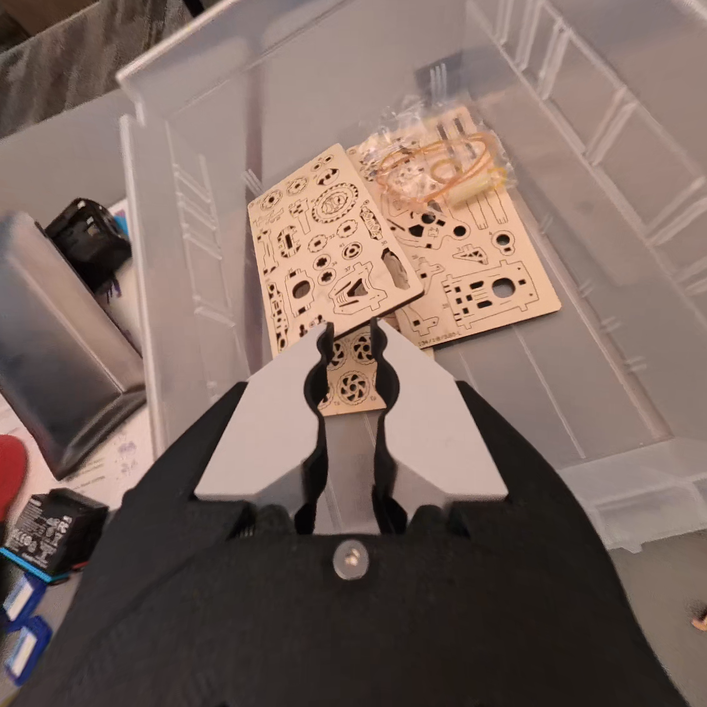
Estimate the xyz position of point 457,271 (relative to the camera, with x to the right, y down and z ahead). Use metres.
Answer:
(0.065, -0.052, 0.186)

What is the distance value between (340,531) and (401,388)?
0.435 ft

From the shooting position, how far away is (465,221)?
0.19 meters

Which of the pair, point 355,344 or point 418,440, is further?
point 355,344

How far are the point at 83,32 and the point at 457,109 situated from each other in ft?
9.65

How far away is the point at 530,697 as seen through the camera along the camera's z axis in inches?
1.44

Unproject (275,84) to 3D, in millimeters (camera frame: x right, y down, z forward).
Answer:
(-51, -177, 195)

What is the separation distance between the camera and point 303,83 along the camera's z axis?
0.659ft

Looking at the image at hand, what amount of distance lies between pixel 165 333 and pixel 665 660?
0.26m

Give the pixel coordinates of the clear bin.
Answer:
[573,268]

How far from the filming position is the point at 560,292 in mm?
175

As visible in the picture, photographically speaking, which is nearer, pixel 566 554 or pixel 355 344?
pixel 566 554

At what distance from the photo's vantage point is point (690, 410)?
0.14 metres

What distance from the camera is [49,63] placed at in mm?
1833

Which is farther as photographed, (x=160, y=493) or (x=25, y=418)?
(x=25, y=418)

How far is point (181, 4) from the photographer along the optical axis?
5.257 feet

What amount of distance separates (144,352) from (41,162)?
43.3 centimetres

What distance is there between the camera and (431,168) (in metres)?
0.20
